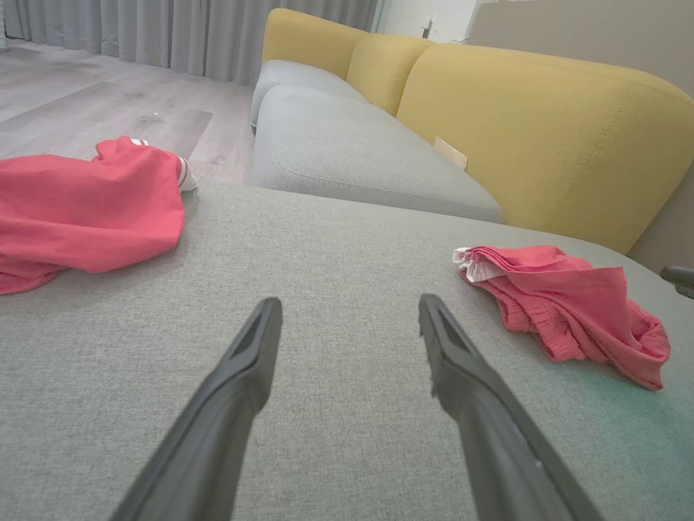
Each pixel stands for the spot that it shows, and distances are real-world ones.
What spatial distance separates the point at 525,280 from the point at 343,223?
0.675 ft

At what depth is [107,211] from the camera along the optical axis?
10.13 inches

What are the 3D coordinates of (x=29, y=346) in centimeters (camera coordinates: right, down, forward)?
(-17.9, 4.9, 19.2)

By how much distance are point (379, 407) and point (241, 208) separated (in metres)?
0.263

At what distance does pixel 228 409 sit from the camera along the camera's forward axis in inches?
2.67

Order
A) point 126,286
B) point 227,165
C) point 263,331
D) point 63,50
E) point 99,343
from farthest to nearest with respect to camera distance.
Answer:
point 63,50 > point 227,165 > point 126,286 > point 99,343 > point 263,331

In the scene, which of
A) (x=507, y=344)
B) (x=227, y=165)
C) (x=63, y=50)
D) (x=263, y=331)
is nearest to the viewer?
(x=263, y=331)

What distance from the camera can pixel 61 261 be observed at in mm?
216

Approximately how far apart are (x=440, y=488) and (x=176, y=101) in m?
2.638

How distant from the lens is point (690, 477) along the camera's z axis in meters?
0.239

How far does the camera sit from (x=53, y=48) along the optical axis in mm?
2855

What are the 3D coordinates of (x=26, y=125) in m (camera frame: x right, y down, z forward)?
(-1.302, -0.550, 1.408)

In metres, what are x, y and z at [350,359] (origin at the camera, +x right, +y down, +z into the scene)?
(0.003, 0.068, 0.240)

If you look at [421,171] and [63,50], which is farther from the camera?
[63,50]

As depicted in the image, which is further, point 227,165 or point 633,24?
point 227,165

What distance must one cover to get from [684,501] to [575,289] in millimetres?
166

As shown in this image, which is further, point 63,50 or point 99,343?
point 63,50

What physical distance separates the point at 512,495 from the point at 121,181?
308 mm

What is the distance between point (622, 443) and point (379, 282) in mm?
221

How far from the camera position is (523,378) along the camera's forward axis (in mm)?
266

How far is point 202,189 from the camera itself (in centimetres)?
41.3

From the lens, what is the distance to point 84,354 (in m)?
0.197

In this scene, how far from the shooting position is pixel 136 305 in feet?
0.765
